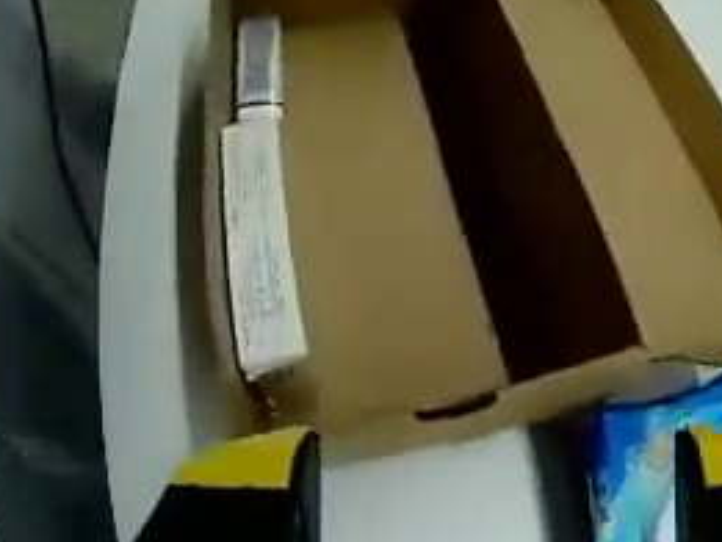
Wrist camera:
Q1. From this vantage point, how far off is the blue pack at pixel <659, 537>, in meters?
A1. Maybe 0.209 m.

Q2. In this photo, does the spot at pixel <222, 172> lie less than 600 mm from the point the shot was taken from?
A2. yes

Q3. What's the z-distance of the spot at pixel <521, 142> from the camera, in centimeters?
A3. Around 27.4 cm.

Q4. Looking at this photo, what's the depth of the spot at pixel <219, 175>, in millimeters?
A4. Somewhere near 260 mm.

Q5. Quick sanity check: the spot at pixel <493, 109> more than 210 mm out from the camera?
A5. yes

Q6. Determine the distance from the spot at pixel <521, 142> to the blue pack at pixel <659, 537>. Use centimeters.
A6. Close to 19.9 cm.

